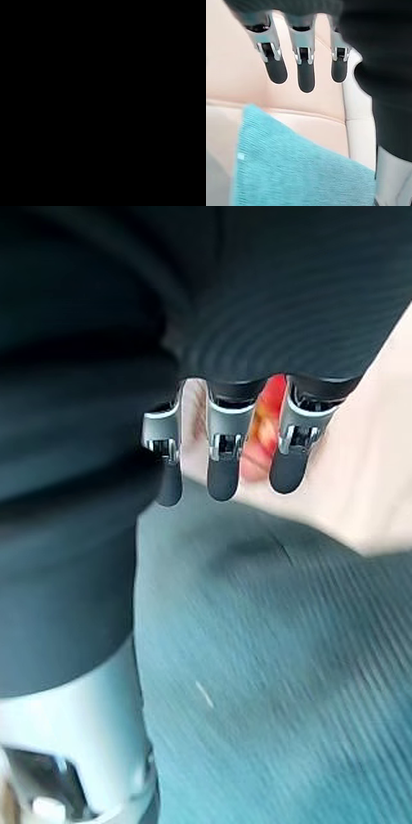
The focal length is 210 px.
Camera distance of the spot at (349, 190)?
Approx. 180 millimetres
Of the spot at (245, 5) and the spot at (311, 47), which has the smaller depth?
The spot at (245, 5)
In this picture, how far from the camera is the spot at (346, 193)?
Approx. 178 millimetres
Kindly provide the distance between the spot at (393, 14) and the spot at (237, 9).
Approx. 70 millimetres
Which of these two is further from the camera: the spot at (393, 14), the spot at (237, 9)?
The spot at (237, 9)
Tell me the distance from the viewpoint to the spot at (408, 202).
Approx. 72 millimetres
